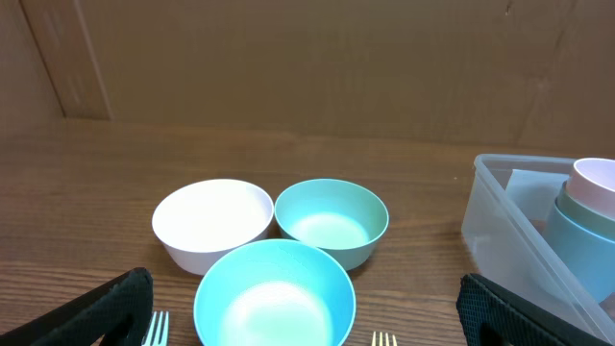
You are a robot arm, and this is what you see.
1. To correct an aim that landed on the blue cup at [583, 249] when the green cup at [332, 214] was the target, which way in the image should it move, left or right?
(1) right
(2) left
(2)
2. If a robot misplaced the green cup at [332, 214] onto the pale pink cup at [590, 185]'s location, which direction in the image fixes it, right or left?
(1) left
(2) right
(1)
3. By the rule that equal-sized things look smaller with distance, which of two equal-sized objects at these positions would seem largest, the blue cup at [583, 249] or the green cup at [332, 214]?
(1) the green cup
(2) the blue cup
(2)
